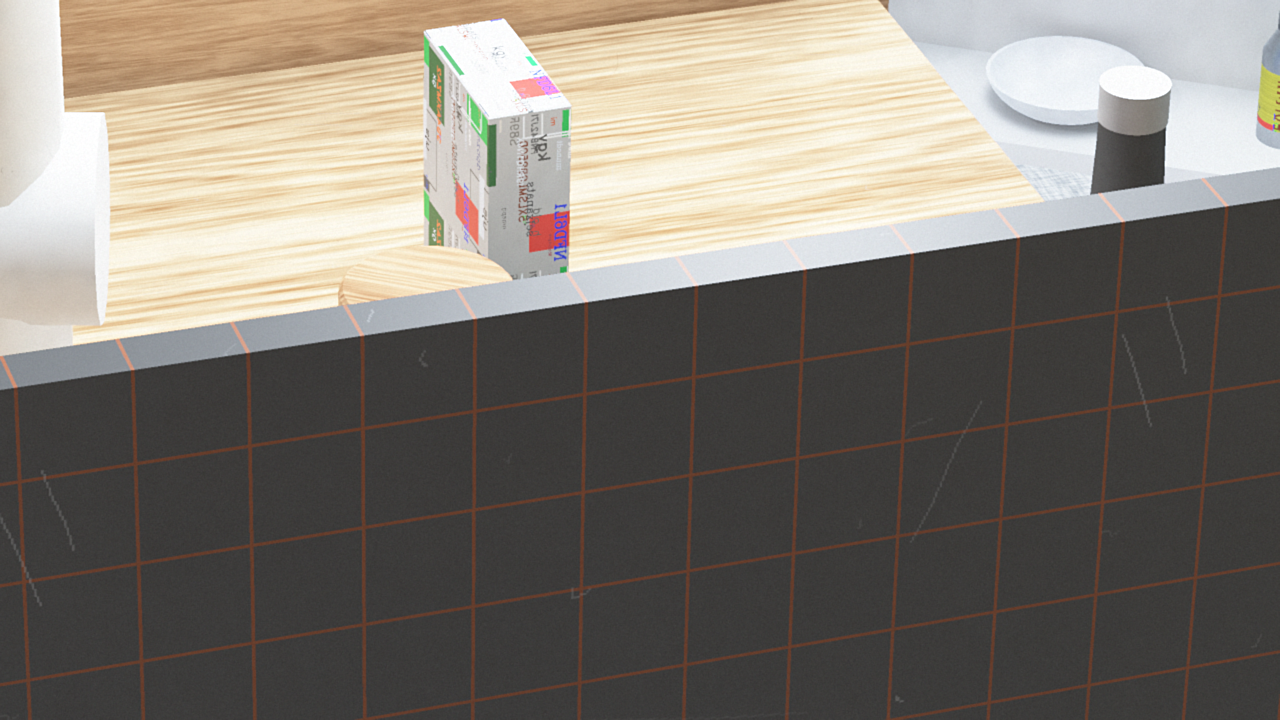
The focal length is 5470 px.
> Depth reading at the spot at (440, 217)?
2.6 m
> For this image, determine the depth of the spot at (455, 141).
2.6 m
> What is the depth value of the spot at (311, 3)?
2.9 m
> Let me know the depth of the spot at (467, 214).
2.6 m
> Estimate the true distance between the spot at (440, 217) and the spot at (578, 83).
0.3 m
